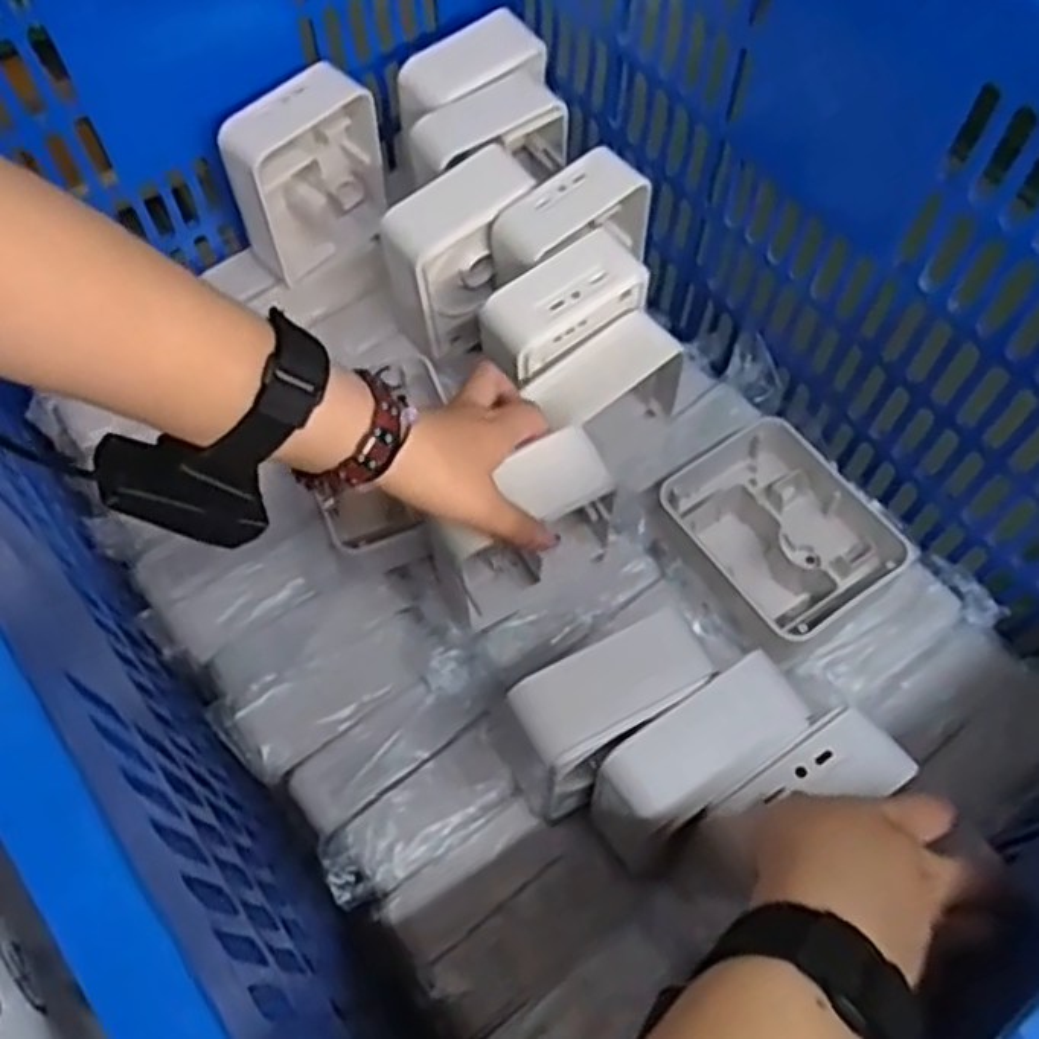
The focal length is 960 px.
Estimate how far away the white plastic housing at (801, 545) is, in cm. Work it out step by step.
Edges: (717, 445), (854, 606)
True size ≈ 13.0 cm
Apparent size = √((854 - 717)² + (606 - 445)²) = 211 px
Distance from the camera = focal length × true size / apparent size = 960 × 13.0 / 211 = 59.1 cm
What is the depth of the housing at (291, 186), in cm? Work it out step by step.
Edges: (275, 87), (358, 251)
True size ≈ 12.8 cm
Apparent size = √((358 - 275)² + (251 - 87)²) = 184 px
Distance from the camera = focal length × true size / apparent size = 960 × 12.8 / 184 = 66.8 cm
